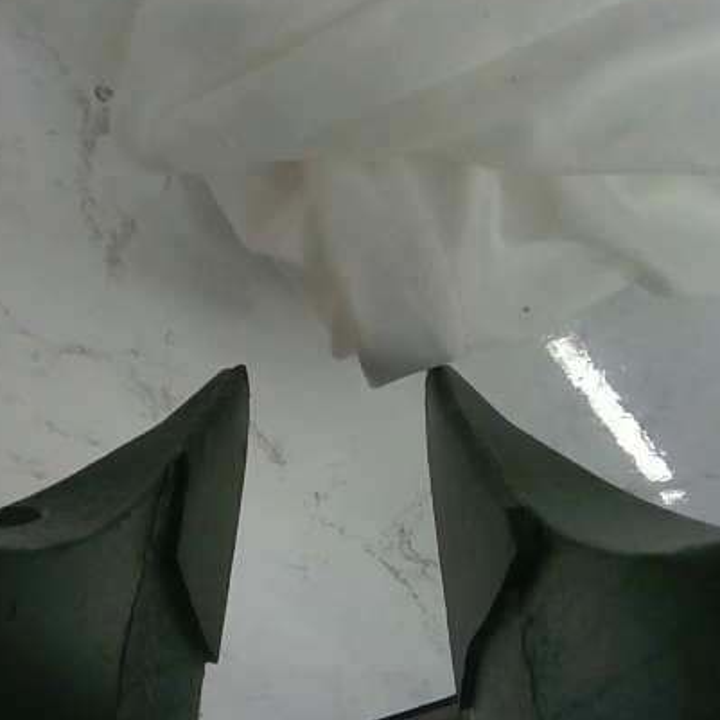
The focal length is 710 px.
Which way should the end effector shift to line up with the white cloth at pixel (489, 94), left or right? right
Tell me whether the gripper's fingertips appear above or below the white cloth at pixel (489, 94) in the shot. below
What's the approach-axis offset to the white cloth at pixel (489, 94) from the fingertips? 1.0 centimeters
